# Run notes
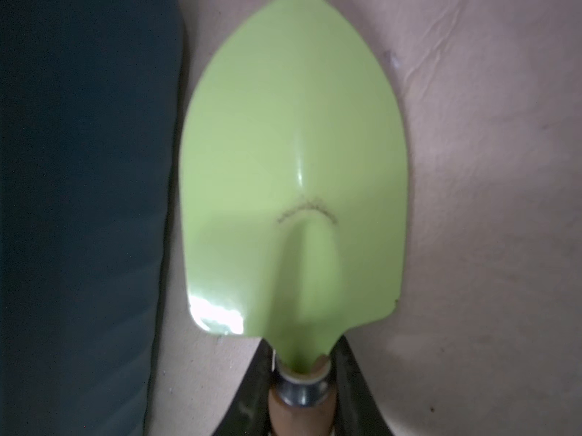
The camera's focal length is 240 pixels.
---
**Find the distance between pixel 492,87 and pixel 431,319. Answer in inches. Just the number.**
2.9

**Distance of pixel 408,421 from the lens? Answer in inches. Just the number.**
3.6

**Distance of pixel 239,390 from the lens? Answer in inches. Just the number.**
2.7

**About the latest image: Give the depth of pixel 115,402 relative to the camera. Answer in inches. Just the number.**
4.6

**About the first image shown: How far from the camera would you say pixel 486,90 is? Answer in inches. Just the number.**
2.9

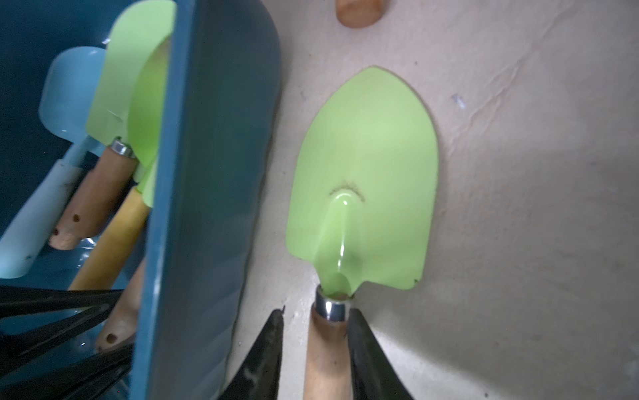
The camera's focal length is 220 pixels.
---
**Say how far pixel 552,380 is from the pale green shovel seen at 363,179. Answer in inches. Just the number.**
4.0

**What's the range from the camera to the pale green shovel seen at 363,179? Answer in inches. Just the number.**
4.1

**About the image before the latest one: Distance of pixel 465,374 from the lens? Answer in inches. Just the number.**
3.3

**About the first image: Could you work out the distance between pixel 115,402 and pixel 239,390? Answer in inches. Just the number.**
3.5

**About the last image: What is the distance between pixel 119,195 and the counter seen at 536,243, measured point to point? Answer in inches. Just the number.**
11.5

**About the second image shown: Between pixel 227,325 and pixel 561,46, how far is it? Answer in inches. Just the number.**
7.7

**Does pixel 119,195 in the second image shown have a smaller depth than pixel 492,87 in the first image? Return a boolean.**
False

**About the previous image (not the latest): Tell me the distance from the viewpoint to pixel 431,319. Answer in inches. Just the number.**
3.4

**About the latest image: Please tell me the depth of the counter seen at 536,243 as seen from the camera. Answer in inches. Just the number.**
3.4

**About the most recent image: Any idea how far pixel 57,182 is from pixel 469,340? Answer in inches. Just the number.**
12.9

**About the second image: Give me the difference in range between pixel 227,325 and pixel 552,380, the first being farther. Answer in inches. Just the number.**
1.9

